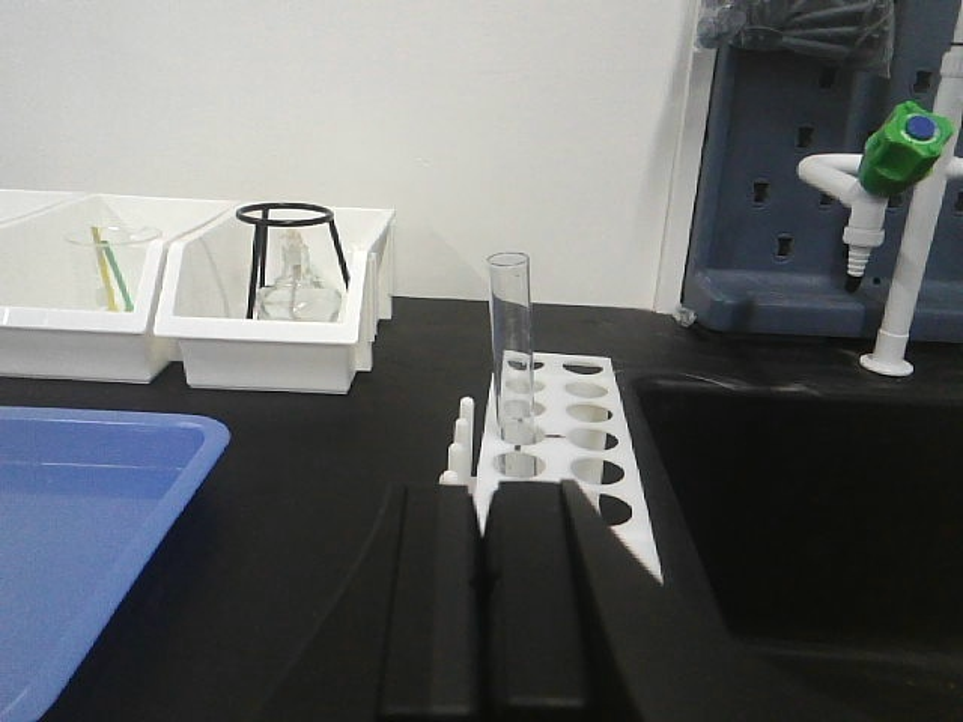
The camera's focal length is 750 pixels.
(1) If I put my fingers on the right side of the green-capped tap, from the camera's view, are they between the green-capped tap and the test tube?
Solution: no
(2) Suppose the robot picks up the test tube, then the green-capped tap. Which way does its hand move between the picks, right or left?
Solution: right
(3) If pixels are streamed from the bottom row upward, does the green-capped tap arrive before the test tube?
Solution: no
